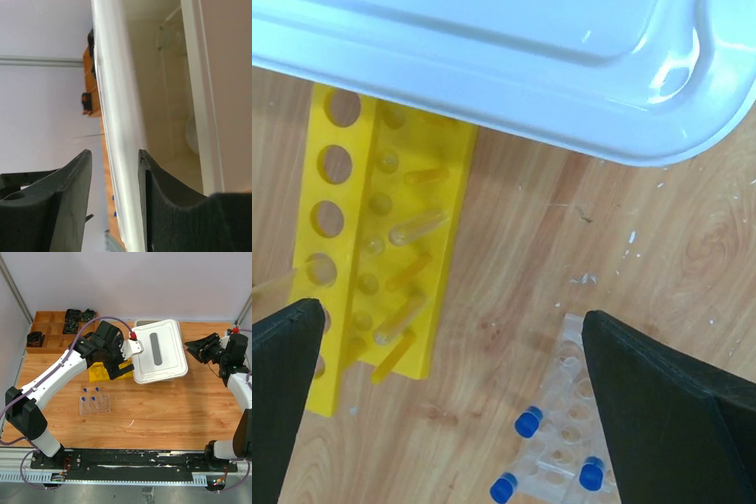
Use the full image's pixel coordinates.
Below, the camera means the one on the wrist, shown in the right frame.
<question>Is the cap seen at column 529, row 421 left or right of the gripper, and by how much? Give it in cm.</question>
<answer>4 centimeters to the right</answer>
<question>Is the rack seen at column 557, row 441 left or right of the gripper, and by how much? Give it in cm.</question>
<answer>8 centimeters to the right</answer>
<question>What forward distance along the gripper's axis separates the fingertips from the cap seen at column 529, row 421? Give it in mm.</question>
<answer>16 millimeters</answer>
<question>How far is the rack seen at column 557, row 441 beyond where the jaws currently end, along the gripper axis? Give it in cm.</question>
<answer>3 centimeters</answer>
